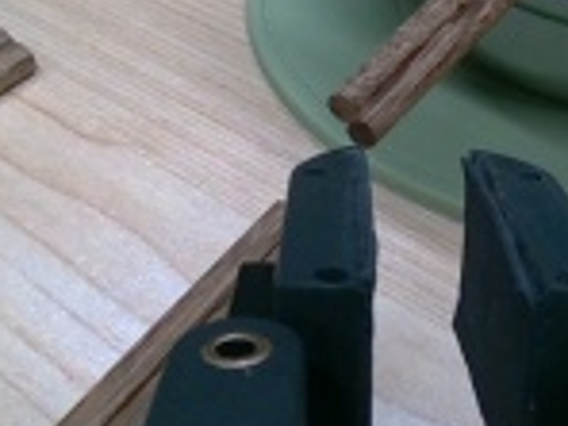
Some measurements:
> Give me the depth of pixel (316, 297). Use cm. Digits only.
6.9
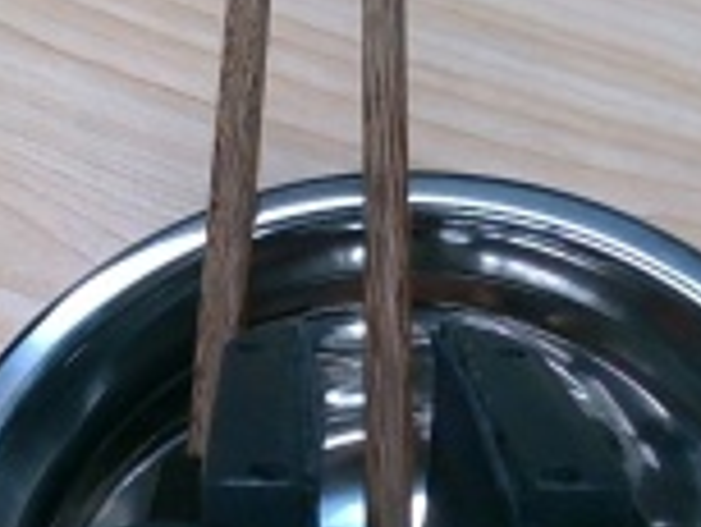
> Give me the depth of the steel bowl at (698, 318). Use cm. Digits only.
14.3
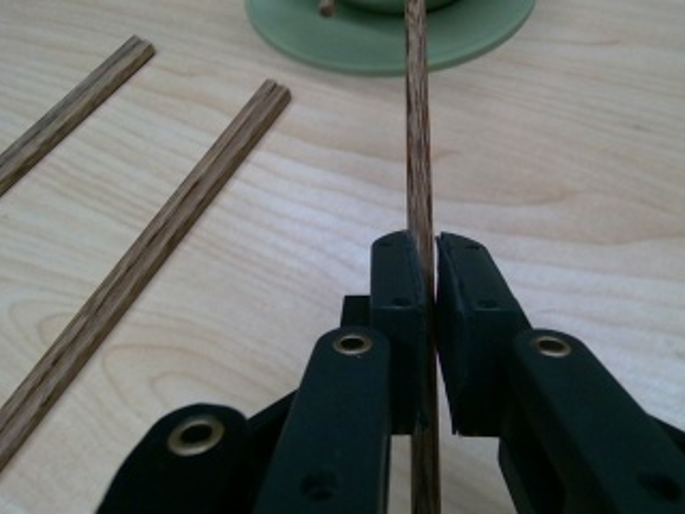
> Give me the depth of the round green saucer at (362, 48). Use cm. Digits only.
22.4
